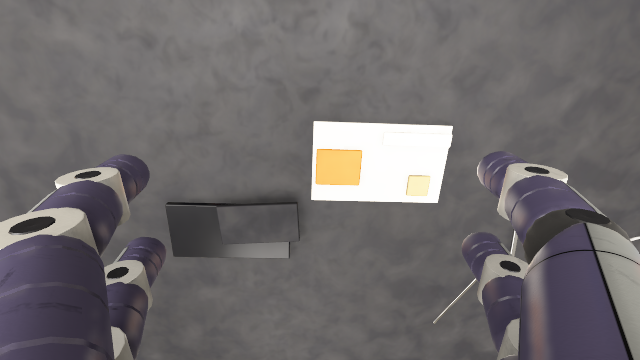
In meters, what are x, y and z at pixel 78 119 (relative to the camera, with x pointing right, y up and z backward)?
(-0.299, 0.075, -0.370)

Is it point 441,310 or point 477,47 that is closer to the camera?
point 477,47

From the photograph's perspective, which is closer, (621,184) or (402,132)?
(402,132)

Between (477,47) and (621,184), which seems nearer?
(477,47)

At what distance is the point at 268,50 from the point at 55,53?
243mm

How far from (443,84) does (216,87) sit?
0.910 ft

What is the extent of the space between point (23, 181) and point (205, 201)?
237mm

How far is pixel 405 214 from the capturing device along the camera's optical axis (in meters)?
0.43

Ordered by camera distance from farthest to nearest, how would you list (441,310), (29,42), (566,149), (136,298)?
(441,310), (566,149), (29,42), (136,298)

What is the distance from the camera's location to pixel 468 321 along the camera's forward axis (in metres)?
0.51

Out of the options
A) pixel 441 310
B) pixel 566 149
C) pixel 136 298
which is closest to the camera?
pixel 136 298

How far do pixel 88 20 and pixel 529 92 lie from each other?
52.6 centimetres

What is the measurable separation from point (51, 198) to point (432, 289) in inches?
19.49

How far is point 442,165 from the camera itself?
40.3 centimetres

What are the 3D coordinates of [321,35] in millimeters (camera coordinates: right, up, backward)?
(2, 166, -344)

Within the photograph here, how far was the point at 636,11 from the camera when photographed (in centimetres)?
34.5

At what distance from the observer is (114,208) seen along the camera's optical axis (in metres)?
0.14

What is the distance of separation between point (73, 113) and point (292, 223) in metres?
0.30

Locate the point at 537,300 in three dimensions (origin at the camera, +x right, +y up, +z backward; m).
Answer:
(0.055, -0.031, -0.076)

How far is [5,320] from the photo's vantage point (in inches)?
2.40

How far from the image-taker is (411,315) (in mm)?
503

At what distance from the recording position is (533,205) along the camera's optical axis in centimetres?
12.3

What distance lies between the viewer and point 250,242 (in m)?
0.42
